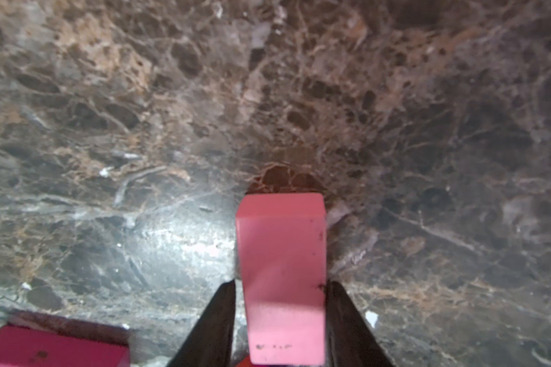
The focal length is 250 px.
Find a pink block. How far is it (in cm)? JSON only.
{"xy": [282, 220], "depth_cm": 7.7}
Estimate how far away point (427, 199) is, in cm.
8.9
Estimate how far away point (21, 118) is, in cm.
8.8
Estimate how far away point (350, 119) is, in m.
0.082
